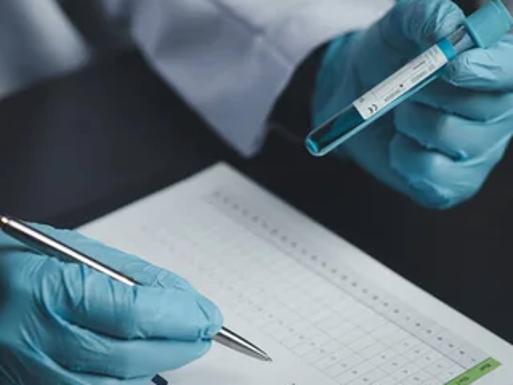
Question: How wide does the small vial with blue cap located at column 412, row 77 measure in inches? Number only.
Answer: 0.5

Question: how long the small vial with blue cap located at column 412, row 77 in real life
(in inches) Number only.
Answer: 4.9

